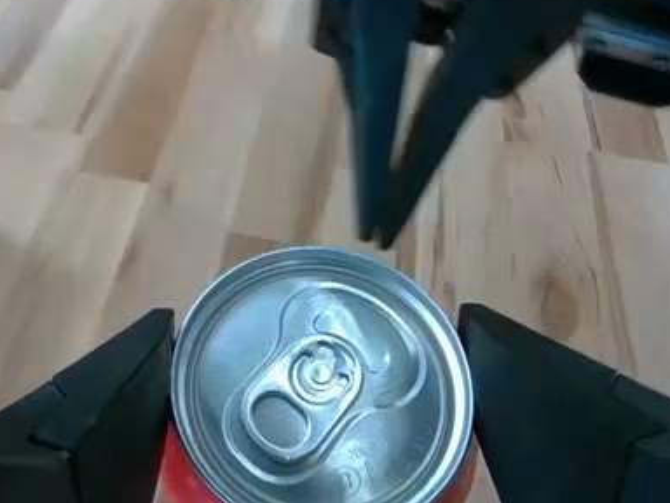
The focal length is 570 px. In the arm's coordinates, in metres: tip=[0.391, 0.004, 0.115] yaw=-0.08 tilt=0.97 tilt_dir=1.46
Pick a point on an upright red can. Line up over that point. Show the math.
Upright red can: at (318, 390)
Where the gripper would land: (317, 335)
Error right in the picture ≈ 0.000 m
Error up in the picture ≈ -0.011 m
Picture right, in the arm's axes = (cos(yaw), sin(yaw)) = (cos(-0.08), sin(-0.08)) = (0.997, -0.080)
Picture up, in the arm's axes = (-sin(yaw), cos(yaw)) = (0.080, 0.997)
Move = error right · picture right + error up · picture up = 0.000 · (0.997, -0.080) + (-0.011) · (0.080, 0.997) = (-0.001, -0.011) m
Goal = tip + move = (0.391, 0.004) + (-0.001, -0.011) = (0.390, -0.007) m
Distance to move = √((-0.001)² + (-0.011)²) = 0.011 m
Lined up to begin with (within 0.02 m)? 0.011 < 0.02, so yes
